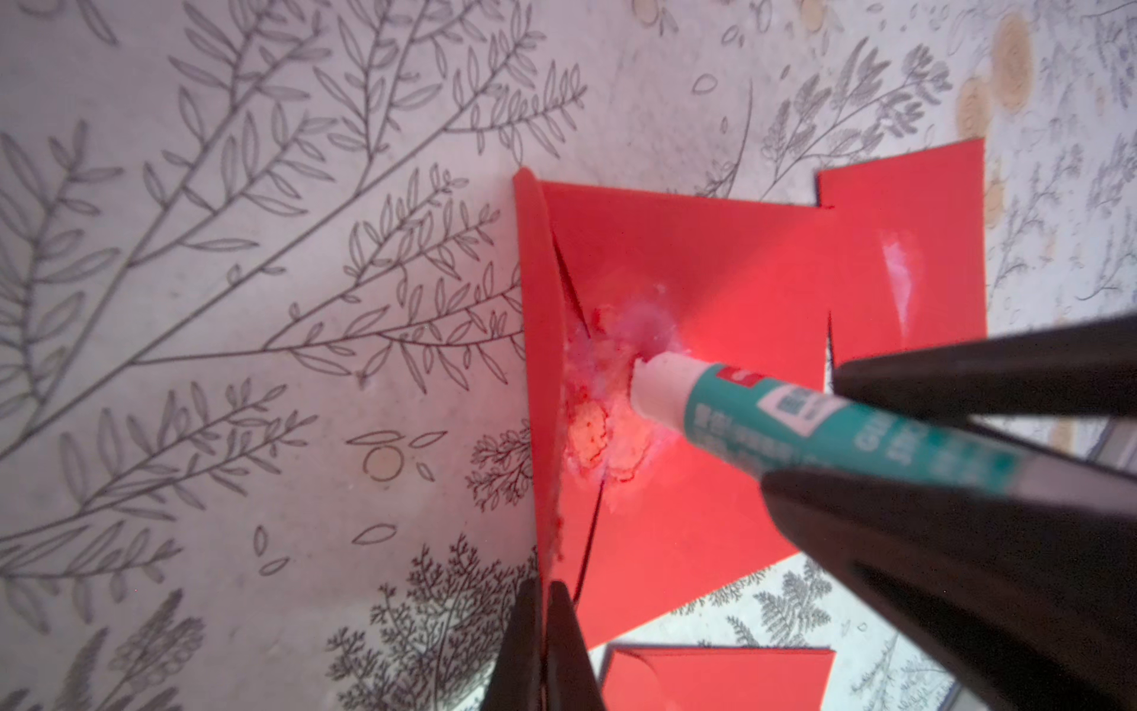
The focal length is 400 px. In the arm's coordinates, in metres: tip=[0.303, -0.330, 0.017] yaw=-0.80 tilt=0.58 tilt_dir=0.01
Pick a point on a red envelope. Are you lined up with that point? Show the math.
Red envelope: at (657, 677)
Where the gripper would land: (554, 594)
Offset right in the image: about 0.032 m
Offset up in the image: about -0.031 m
Image right, in the arm's axes = (cos(yaw), sin(yaw)) = (cos(-0.80), sin(-0.80)) = (0.697, -0.717)
Image up, in the arm's axes = (-sin(yaw), cos(yaw)) = (0.717, 0.697)
Move = offset right * image right + offset up * image up = 0.032 * (0.697, -0.717) + (-0.031) * (0.717, 0.697) = (0.000, -0.045) m
Goal = tip + move = (0.303, -0.330) + (0.000, -0.045) = (0.303, -0.375) m
Distance to move = sqrt(0.000^2 + (-0.045)^2) = 0.045 m
Lined up (within 0.02 m)? 0.045 >= 0.02, so no
